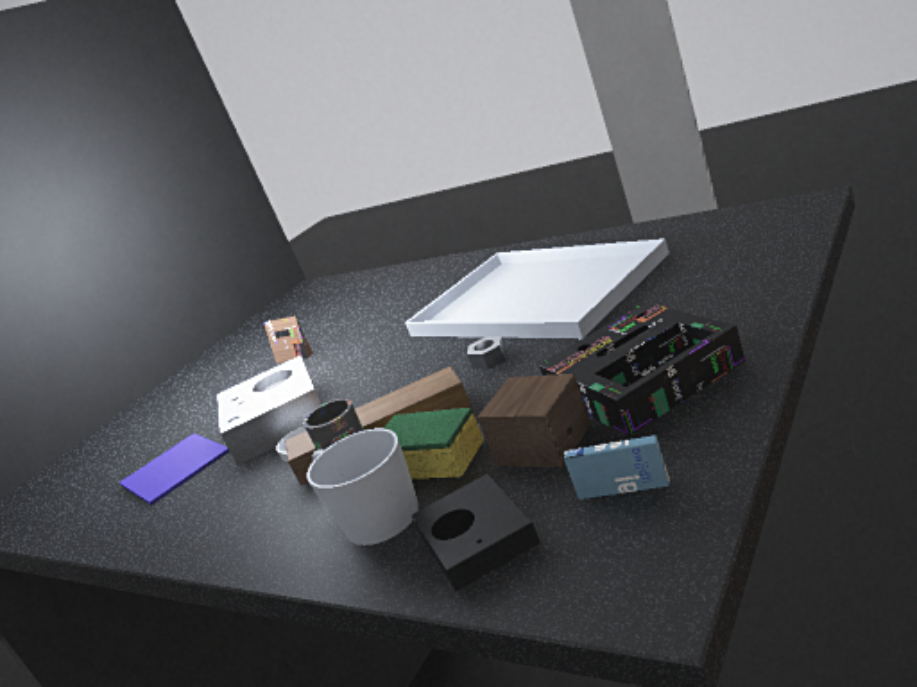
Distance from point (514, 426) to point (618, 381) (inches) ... 4.7
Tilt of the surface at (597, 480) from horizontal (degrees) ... 90
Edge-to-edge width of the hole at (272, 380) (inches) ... 2.1
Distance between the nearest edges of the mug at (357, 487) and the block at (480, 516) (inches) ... 0.7
